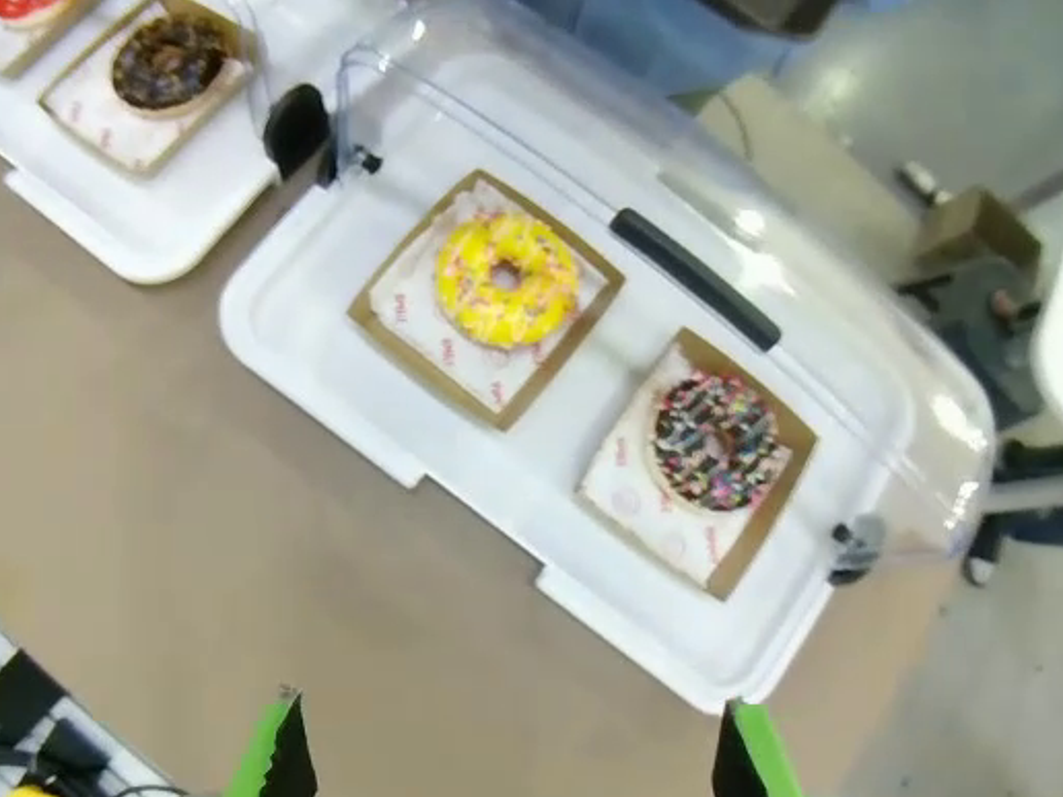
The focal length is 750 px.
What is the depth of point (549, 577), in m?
0.478
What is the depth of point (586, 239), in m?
0.487
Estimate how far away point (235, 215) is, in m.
0.471
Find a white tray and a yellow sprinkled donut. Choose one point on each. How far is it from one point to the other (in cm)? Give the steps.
White tray: at (711, 649), depth ≈ 50.4 cm
Yellow sprinkled donut: at (505, 272), depth ≈ 49.8 cm
Offset in the image plane ≈ 29.9 cm
Depth offset = 50.4 - 49.8 = 0.6 cm
Total distance = √(offset in the image plane² + depth offset²) = √(29.9² + 0.6²) = 29.9 cm
